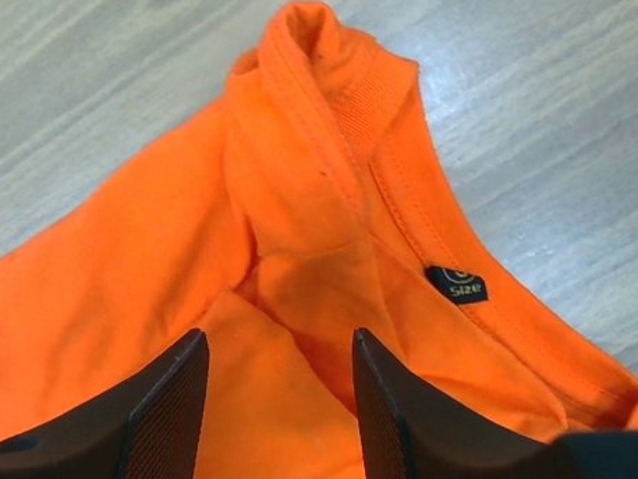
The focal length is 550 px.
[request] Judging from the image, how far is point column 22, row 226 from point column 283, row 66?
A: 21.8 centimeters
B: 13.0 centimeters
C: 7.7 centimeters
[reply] B
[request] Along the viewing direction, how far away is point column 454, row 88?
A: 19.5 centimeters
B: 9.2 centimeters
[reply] A
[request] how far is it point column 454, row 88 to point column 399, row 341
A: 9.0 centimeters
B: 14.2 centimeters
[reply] A
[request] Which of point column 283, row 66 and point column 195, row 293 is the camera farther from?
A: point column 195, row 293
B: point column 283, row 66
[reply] A
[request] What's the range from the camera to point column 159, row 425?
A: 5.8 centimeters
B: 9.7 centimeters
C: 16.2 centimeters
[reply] B
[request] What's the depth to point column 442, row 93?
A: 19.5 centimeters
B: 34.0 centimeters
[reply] A
